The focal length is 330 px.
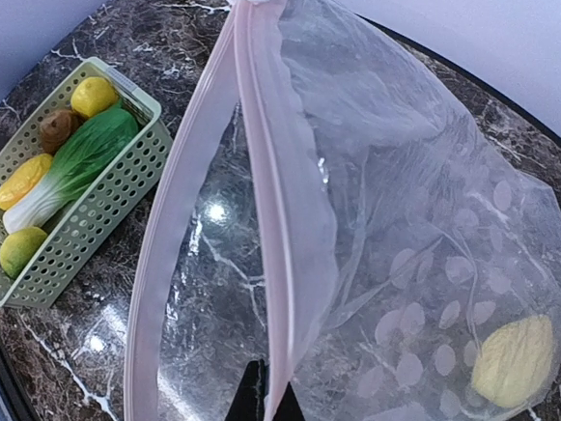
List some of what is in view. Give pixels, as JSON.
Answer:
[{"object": "pinkish zipper", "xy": [275, 216]}]

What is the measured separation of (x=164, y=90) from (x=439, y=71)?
1.246 feet

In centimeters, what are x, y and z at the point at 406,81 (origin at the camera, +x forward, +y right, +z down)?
(35.3, 15.1, -15.1)

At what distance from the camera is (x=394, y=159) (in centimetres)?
33.2

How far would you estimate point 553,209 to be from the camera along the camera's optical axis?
0.942ft

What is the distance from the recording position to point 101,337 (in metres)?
0.316

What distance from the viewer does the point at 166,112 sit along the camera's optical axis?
415 mm

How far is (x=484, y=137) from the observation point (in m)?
0.332

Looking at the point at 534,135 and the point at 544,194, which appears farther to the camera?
the point at 534,135

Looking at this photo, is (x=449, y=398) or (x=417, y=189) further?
(x=417, y=189)

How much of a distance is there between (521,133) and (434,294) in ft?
0.767

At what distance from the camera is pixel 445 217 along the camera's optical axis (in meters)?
0.311

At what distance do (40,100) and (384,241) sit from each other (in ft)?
2.101

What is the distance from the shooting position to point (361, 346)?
277 millimetres

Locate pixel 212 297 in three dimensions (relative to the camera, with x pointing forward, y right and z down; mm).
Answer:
(316, -67, 87)

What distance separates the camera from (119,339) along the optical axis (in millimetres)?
313

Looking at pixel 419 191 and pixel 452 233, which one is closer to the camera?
pixel 452 233

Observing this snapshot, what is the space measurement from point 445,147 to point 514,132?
10.4 cm
